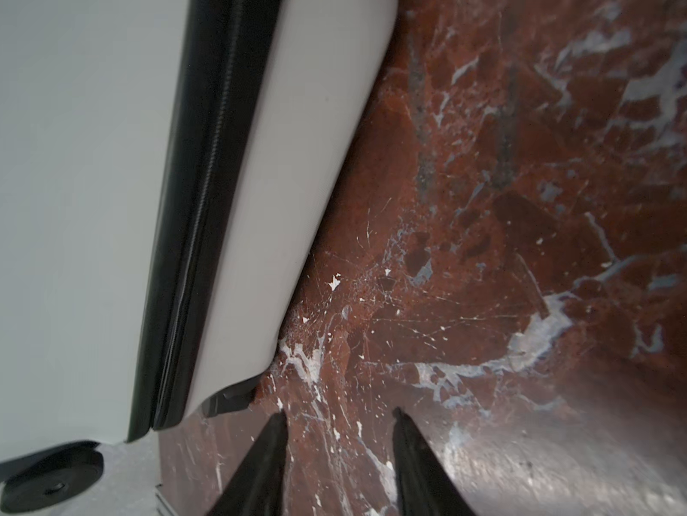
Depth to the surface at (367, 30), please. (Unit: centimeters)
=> 15.3 centimeters or so.
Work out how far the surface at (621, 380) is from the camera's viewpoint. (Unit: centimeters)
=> Looks like 11.3 centimeters.
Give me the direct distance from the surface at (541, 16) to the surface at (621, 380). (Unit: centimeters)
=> Around 14.4 centimeters, point to point.
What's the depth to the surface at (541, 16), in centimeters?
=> 13.0 centimeters.
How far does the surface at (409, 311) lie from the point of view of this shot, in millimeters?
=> It's roughly 179 millimeters from the lens.
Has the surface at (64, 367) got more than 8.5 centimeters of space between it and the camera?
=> yes
